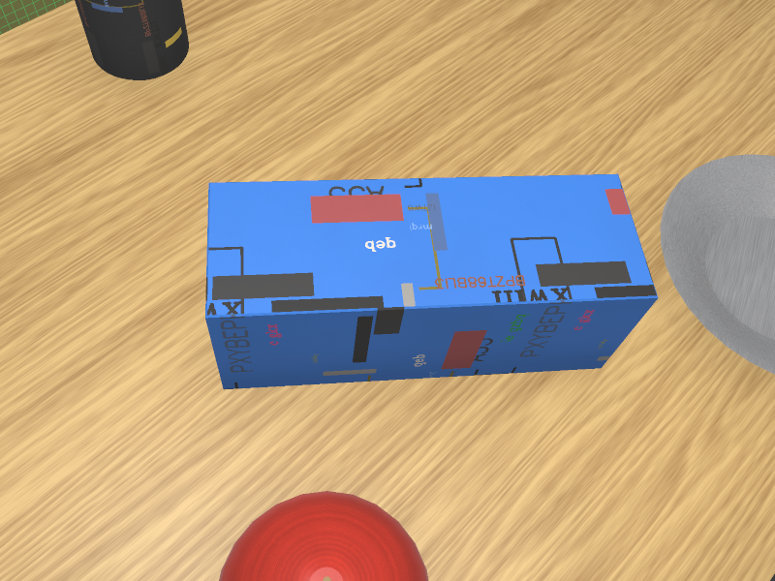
**Tell which is farther away: the spot at (109, 293) or the box @ (419, 277).**
spot at (109, 293)

**Distance of the spot at (491, 236) from the lens? Answer in inches.**
13.4

**For my depth test, please say which of the spot at (459, 288) and the spot at (246, 96) is the farther object.**
spot at (246, 96)

**Which is nearer to the camera, would you say: the spot at (427, 312) or the spot at (195, 237)?**
spot at (427, 312)

**Estimate how far from the lens the spot at (429, 261) is. Answer in inches.**
13.0

